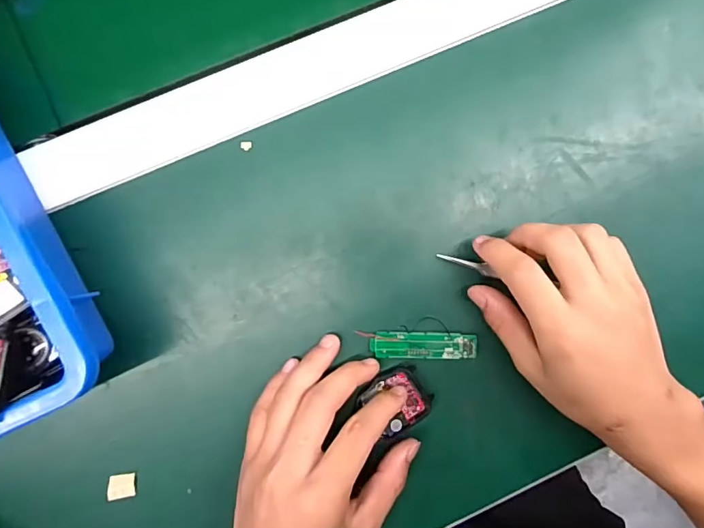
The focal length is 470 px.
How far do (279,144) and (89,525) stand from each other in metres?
0.272

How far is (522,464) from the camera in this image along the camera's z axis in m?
0.320

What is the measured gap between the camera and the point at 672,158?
0.311 metres

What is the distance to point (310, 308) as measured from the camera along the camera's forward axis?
31.7cm

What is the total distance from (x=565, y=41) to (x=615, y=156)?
3.50 inches

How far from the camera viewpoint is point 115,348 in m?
0.316

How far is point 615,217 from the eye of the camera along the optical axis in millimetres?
316

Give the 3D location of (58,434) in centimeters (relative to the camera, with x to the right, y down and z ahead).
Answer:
(-18.5, 10.7, 32.0)

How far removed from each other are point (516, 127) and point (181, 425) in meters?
0.302

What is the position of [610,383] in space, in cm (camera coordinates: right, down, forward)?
(14.6, 6.6, 25.2)

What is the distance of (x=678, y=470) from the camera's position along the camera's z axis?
0.267 meters

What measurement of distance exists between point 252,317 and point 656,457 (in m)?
0.264

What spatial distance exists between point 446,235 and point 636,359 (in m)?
0.136

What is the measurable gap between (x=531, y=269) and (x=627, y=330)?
6.4cm

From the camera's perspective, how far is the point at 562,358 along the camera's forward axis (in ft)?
0.827

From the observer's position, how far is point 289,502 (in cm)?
25.9

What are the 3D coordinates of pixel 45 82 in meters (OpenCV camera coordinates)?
(-0.199, -0.120, 0.320)

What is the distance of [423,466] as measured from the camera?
321mm
